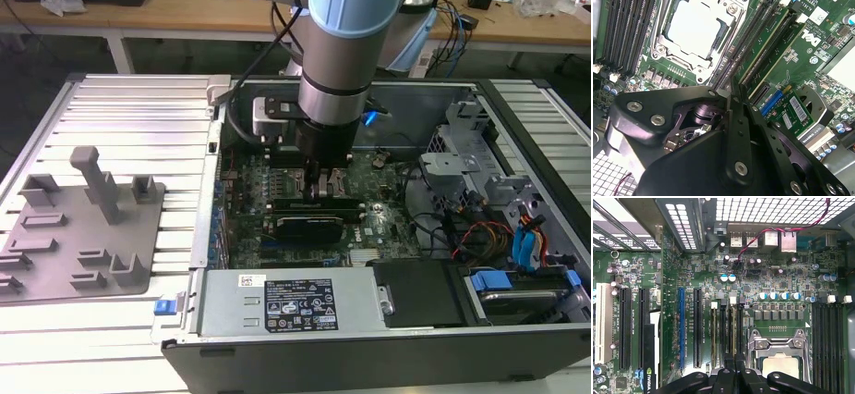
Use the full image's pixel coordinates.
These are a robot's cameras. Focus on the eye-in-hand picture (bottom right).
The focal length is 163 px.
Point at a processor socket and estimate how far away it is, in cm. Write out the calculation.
Position in the image: (777, 361)
Opposite edges: (746, 355), (808, 356)
Apparent span = √((808 - 746)² + (356 - 355)²) = 62 px
Real span ≈ 7.4 cm
Distance from the camera = focal length × real span / apparent span = 163 × 7.4 / 62 = 19.5 cm
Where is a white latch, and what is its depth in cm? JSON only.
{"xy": [733, 299], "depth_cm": 17.6}
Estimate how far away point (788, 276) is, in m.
0.200
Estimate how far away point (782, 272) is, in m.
0.188
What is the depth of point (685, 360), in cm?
18.8
